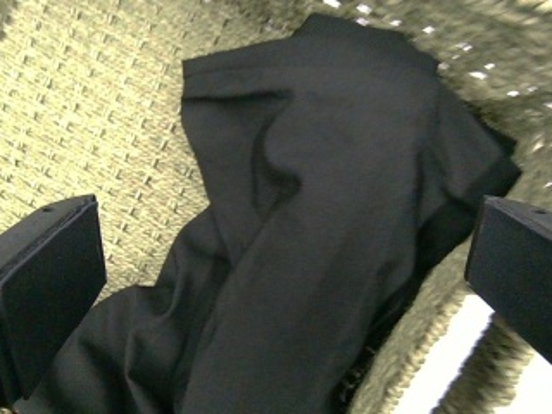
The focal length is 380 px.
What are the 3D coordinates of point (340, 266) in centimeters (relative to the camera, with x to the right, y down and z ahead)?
(3.5, 3.3, 20.7)

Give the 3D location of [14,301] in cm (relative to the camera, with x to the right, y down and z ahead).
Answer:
(-4.6, 1.7, 6.3)

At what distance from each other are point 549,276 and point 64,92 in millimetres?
302

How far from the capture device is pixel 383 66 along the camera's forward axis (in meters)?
0.211

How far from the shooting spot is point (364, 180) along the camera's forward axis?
0.681 feet

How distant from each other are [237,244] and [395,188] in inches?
4.06

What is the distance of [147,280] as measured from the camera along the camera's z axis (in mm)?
266

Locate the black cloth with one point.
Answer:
(307, 199)

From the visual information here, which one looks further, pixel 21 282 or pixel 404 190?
pixel 404 190

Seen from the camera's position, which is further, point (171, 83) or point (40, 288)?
point (171, 83)

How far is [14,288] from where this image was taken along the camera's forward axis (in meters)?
0.063

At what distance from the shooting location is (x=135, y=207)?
26.6 centimetres

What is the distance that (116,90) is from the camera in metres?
0.264

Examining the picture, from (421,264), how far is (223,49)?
0.190 metres

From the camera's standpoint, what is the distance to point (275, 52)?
0.224m

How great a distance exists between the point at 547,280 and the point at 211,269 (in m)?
0.207

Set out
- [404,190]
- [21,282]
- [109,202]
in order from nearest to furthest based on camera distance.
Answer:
[21,282], [404,190], [109,202]

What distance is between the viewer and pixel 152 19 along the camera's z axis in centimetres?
25.8
